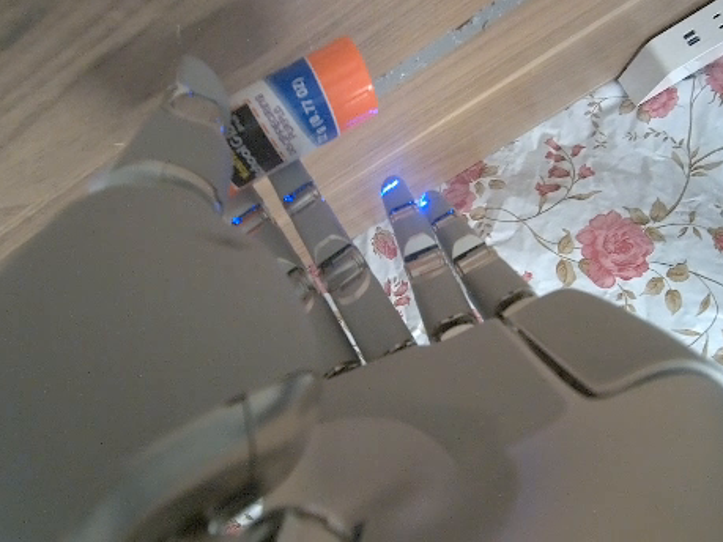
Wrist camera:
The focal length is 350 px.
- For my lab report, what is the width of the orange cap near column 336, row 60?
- 1.6 cm
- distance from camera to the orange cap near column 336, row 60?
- 12.1 cm
